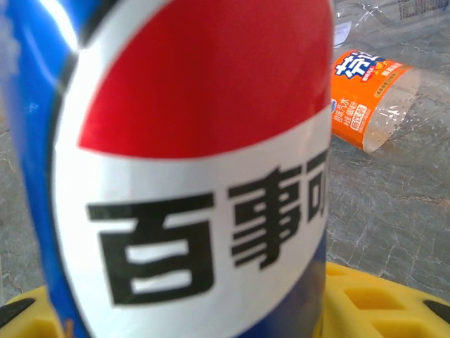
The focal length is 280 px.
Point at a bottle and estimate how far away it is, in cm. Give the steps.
Position in the image: (391, 105)
Endpoints: (379, 158), (407, 65)
Size in pixels = sqrt((407 - 379)**2 + (158 - 65)**2) = 97 px
Real size ~ 6.8 cm
Distance from the camera = focal length * real size / size in pixels = 280 * 6.8 / 97 = 19.6 cm
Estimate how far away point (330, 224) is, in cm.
21.7
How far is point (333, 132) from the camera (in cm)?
22.9
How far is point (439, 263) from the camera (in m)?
0.180
